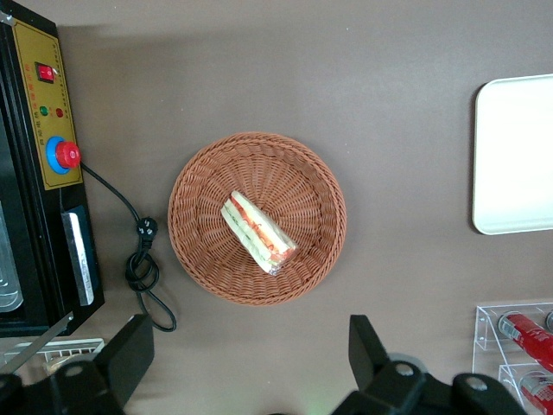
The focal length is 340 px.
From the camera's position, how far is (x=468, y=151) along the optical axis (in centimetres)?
57.8

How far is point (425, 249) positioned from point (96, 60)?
0.657 metres

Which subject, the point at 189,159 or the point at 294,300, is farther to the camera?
the point at 294,300

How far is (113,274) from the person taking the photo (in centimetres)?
62.8

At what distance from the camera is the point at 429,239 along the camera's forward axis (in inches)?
24.10

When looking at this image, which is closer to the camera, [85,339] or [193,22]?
[193,22]

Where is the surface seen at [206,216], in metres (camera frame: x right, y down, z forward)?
(-0.128, 0.008, 0.591)

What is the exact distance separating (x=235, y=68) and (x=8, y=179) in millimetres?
365

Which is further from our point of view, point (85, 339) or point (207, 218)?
point (85, 339)

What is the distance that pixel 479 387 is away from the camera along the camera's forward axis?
93mm

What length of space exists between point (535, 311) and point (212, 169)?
2.177ft

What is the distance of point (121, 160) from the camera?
583 millimetres

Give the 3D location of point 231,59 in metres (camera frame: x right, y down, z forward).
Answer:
(-0.078, -0.250, 0.547)

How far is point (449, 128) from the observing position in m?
0.569

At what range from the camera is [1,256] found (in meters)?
0.507

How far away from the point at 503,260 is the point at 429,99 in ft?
1.083

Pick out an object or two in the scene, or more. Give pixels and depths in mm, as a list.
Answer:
- cream tray (518, 155): 577 mm
- round reddish-brown basket (302, 181): 574 mm
- sandwich (257, 233): 509 mm

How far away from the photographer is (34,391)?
101 millimetres
